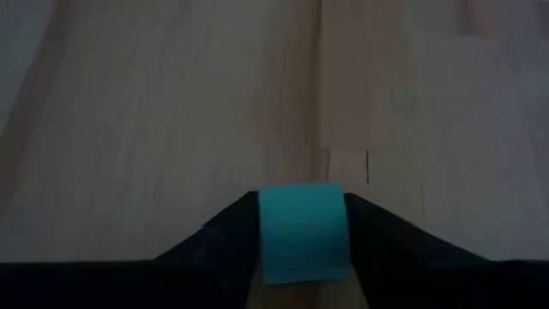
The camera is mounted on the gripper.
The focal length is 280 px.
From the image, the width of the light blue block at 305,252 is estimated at 28 mm.
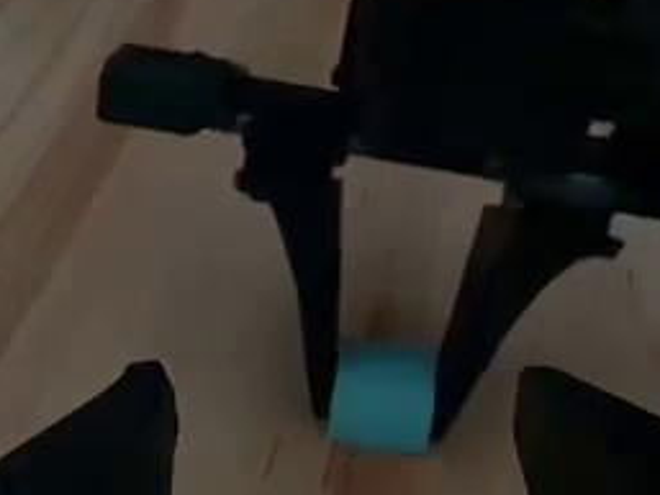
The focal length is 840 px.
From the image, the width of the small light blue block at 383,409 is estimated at 28 mm.
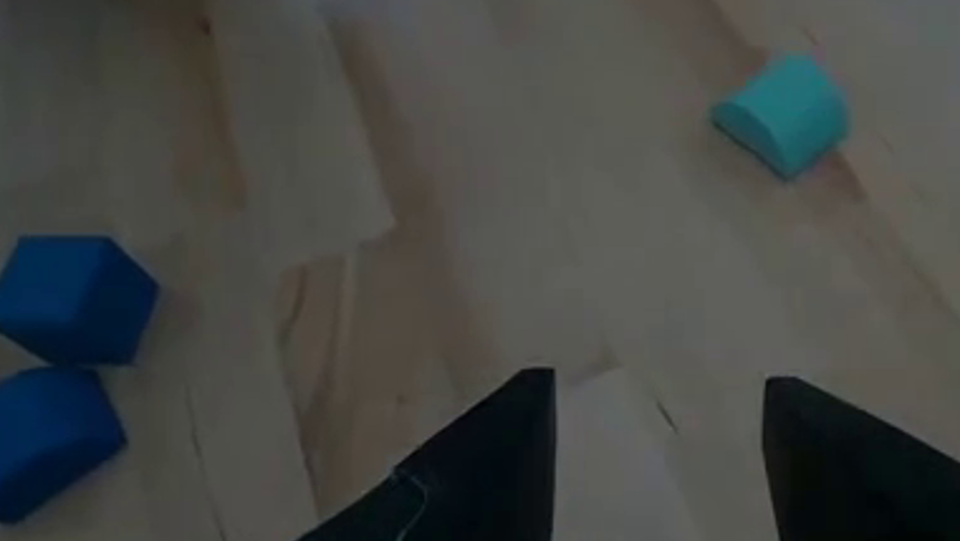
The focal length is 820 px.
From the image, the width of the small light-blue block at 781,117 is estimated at 34 mm.
